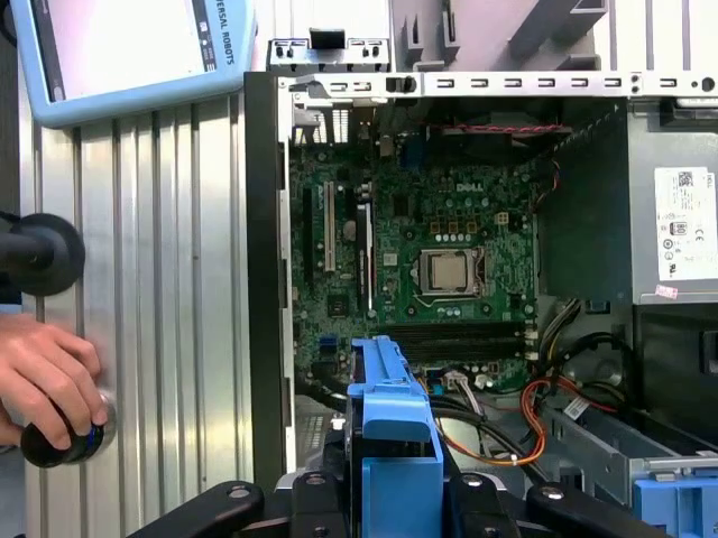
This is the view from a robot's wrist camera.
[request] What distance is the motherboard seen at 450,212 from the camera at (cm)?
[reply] Around 43.7 cm.
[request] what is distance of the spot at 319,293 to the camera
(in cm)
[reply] Around 43.1 cm.
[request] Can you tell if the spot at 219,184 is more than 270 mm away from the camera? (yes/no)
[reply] Yes.
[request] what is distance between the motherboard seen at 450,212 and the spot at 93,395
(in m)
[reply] Around 0.381 m.
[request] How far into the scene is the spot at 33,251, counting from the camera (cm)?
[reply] Around 40.8 cm.
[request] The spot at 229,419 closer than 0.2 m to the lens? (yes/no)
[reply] No.
